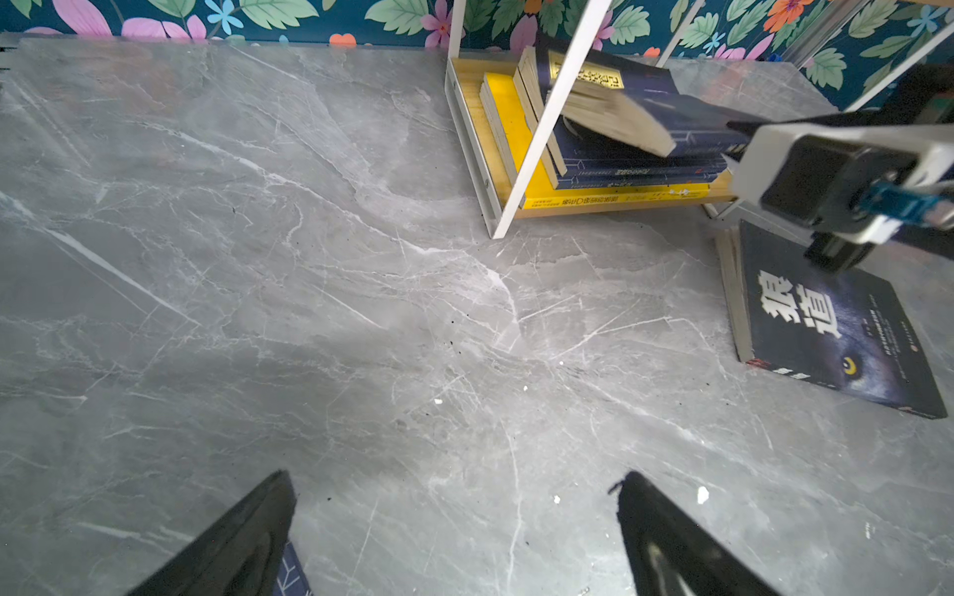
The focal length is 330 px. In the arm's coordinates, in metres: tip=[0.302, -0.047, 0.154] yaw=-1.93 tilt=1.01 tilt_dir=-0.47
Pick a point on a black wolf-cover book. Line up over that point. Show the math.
Black wolf-cover book: pixel (826, 330)
Where the gripper would land: (423, 499)
Offset right in the picture ≈ 0.398 m
Offset up in the picture ≈ 0.141 m
Picture right, in the arm's axes = (cos(yaw), sin(yaw)) = (cos(-1.93), sin(-1.93)) = (-0.352, -0.936)
Picture up, in the arm's axes = (-sin(yaw), cos(yaw)) = (0.936, -0.352)
Move = offset right * picture right + offset up * picture up = 0.398 * (-0.352, -0.936) + 0.141 * (0.936, -0.352) = (-0.008, -0.422) m
Goal = tip + move = (0.302, -0.047) + (-0.008, -0.422) = (0.294, -0.469) m
Length of the move = sqrt((-0.008)^2 + (-0.422)^2) = 0.422 m
Lined up already (within 0.02 m)? 0.422 >= 0.02, so no
